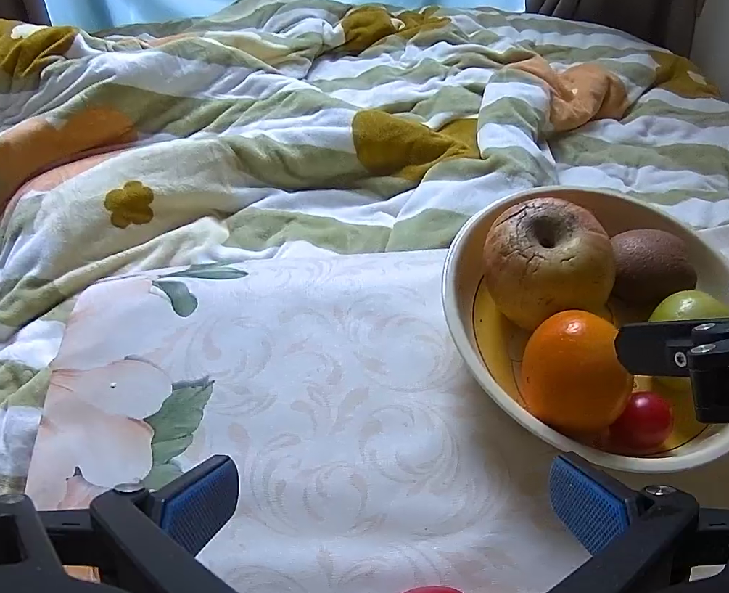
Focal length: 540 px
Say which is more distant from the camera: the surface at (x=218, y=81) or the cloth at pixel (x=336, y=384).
The surface at (x=218, y=81)
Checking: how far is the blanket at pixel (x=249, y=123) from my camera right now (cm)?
Around 73.9 cm
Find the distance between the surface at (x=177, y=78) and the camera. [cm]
Around 75.5 cm
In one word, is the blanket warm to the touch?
Unknown
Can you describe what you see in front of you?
A bowl of fruit sits on a pale floral-patterned surface, on the right side of the view. Behind it is a rumpled striped blanket in white and green, with mustard and orange patches. Dark gripper parts with blue pads reach in from the bottom edges.
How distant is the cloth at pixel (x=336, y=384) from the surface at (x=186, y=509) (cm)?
Around 16.8 cm
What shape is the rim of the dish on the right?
The rim is round.
